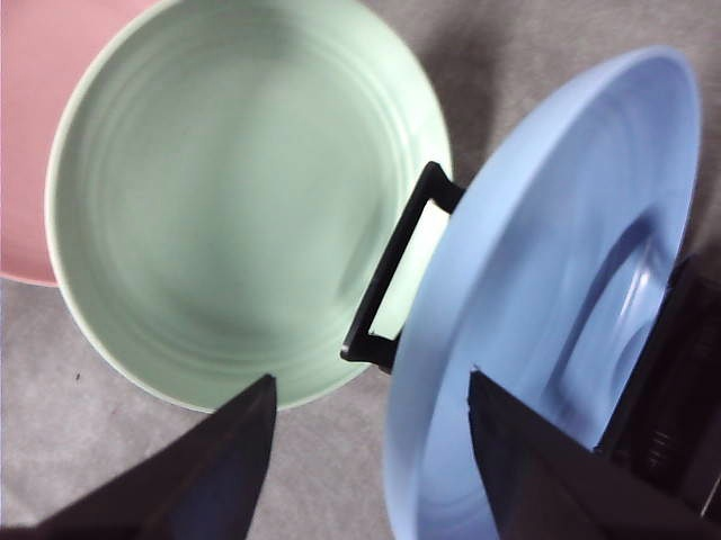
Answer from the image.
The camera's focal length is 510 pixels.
- What's the left-right separation from the fingertips to the green plate at x=242, y=204, in m? Number only. Positive means left.
= +0.063
- From where this photo was taken, how far away is the green plate at x=242, y=204, in m? Number only.
= 0.252
- In the camera on the hand, the green plate at x=242, y=204 is how much up or down from the gripper center line, in m? Number only. Positive means down.
= -0.011
